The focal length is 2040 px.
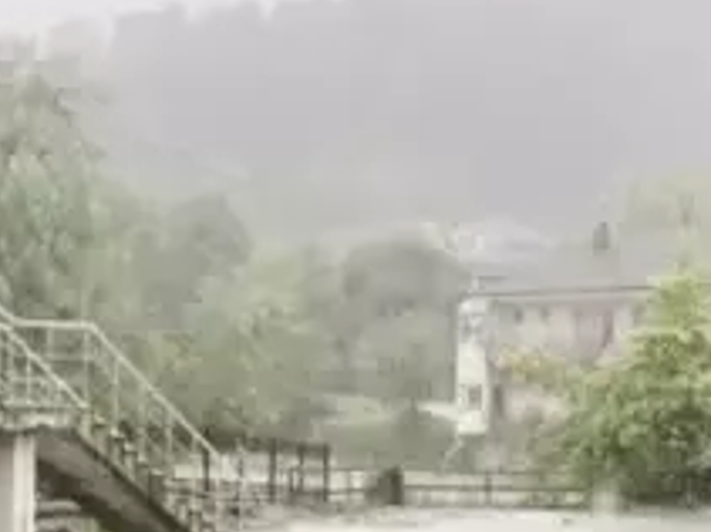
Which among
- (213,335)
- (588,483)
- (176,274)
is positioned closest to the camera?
(588,483)

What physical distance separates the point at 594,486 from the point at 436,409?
3598 cm

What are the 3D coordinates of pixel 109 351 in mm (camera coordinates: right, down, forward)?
(-3006, 1051, 24851)

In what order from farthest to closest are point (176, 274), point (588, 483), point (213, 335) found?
point (176, 274), point (213, 335), point (588, 483)

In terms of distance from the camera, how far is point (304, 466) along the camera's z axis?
1708 inches

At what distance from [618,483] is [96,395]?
1747 cm

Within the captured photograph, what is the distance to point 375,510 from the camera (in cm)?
4111

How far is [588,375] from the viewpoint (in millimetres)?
46113

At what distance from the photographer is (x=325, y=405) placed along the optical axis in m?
71.0

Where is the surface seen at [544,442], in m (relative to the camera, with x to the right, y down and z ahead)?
(4.74, 4.45, 51.08)

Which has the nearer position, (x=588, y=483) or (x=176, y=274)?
(x=588, y=483)

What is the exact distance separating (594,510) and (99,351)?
58.3 feet

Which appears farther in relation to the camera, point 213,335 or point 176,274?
point 176,274

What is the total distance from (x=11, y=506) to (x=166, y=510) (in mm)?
2551

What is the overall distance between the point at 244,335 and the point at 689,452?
16.0 metres

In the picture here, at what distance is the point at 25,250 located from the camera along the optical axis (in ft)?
132

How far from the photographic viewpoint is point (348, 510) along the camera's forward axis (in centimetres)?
4023

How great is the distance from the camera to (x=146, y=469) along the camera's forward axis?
75.3ft

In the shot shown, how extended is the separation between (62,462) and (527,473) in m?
28.5

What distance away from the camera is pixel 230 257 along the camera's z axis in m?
76.6

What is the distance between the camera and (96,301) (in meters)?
45.4

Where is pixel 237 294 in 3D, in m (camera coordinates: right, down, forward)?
(-4.08, 1.00, 70.56)
